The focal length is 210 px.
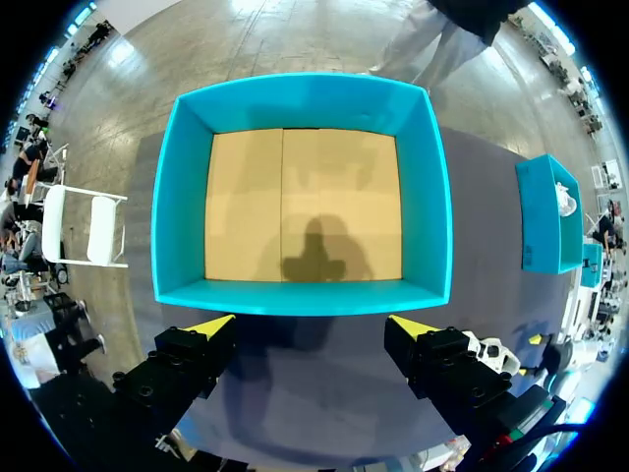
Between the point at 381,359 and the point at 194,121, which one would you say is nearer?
the point at 194,121

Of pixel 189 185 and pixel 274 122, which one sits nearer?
pixel 189 185

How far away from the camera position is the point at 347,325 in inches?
13.64

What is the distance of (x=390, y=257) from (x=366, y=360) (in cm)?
20.6

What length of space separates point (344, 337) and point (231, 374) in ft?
0.819

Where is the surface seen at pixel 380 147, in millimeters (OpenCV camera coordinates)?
(126, -172, 344)

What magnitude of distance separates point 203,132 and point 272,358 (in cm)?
44.0

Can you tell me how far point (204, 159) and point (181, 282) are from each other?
0.220 meters

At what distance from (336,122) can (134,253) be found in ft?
1.683

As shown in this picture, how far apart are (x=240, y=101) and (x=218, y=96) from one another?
36 millimetres

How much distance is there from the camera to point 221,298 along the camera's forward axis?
0.233 m

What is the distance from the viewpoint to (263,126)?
334mm

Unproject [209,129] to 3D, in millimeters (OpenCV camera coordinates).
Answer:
(-197, -213, 321)

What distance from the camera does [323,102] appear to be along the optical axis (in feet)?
0.881

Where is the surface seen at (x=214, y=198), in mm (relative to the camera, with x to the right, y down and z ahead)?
(-178, -77, 342)

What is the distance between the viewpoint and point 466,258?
34.8 cm

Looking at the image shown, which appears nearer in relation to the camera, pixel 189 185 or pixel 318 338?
pixel 189 185

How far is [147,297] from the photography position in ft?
1.142

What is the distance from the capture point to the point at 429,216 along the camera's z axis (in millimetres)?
250

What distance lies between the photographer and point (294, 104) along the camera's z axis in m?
0.275

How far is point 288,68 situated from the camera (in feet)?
3.399
